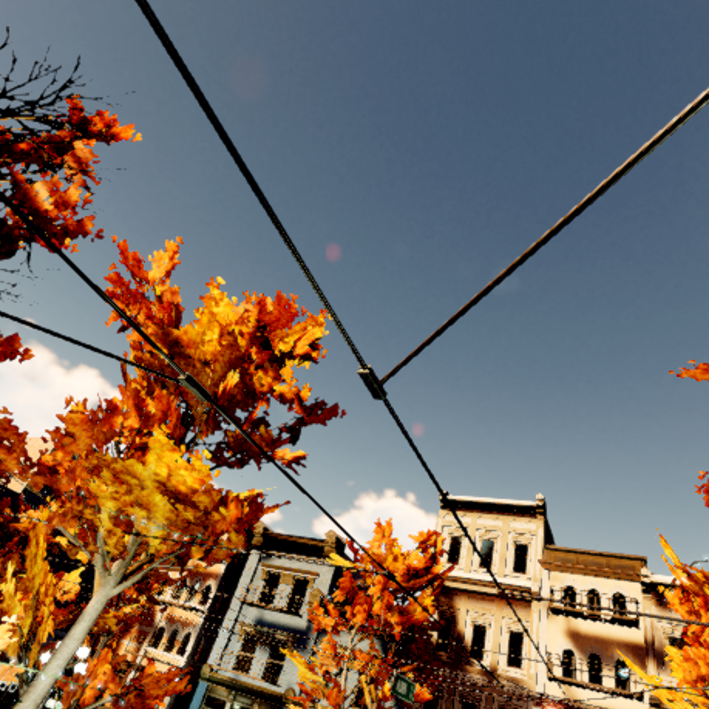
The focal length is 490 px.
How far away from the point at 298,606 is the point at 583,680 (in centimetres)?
1320

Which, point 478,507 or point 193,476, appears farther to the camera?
point 478,507

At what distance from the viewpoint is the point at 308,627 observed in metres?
24.6

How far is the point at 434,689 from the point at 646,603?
9520mm

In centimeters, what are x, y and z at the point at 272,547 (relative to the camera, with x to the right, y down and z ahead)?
(-462, 1113, 2874)

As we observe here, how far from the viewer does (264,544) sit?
28845 millimetres

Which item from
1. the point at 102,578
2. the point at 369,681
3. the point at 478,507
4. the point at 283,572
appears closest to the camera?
the point at 102,578

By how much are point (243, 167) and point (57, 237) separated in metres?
5.77

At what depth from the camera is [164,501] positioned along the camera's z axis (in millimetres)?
7642

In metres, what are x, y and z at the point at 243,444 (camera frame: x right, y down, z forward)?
(-1.82, 1.49, 8.31)

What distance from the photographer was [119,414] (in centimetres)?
814

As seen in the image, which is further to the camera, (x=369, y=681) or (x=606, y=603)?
(x=606, y=603)

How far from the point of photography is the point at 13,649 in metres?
7.11

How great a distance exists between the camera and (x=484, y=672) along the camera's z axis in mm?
20447

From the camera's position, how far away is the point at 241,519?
7.68 metres

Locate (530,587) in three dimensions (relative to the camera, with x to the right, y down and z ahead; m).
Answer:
(7.87, 10.39, 21.56)

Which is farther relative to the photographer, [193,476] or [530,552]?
[530,552]

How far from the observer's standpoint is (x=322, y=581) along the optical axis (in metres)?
25.8

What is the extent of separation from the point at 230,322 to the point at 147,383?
195cm

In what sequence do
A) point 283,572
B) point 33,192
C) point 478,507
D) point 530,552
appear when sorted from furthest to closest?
point 283,572 > point 478,507 > point 530,552 > point 33,192

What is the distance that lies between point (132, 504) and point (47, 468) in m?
1.35

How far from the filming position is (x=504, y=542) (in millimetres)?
23487

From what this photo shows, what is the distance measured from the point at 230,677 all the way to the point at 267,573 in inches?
197
